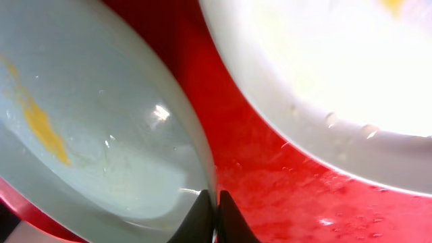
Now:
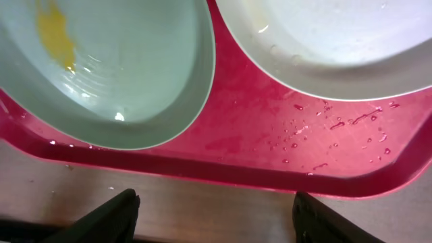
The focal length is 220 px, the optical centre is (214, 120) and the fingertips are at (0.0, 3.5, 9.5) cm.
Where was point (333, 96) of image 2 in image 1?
out of view
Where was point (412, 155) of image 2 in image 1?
out of view
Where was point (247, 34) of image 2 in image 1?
[286, 107]
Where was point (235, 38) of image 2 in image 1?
[266, 119]
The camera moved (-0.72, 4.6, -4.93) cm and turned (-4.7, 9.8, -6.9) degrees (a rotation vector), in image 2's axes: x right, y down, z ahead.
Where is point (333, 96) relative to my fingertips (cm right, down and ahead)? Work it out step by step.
In image 1: out of view, so can't triangulate
Estimated depth: about 15.2 cm
Right of the camera = (x - centre x) * depth / focal length = (333 - 214) * 15.2 / 220 = 8.2 cm
Down from the camera = (y - centre y) * depth / focal length = (96 - 120) * 15.2 / 220 = -1.7 cm
Offset = (right, down, depth) - fingertips = (8.2, -1.7, 15.2) - (0.0, 3.5, 9.5) = (8.2, -5.2, 5.7) cm
Between the fingers? no
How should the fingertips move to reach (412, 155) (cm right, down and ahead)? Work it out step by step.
In image 1: out of view, so can't triangulate
Estimated depth: about 18.6 cm
Right of the camera: about 17.0 cm
Down from the camera: about 3.0 cm
Offset = (right, down, depth) - fingertips = (17.0, 3.0, 18.6) - (0.0, 3.5, 9.5) = (17.0, -0.5, 9.1) cm
Between the fingers? no
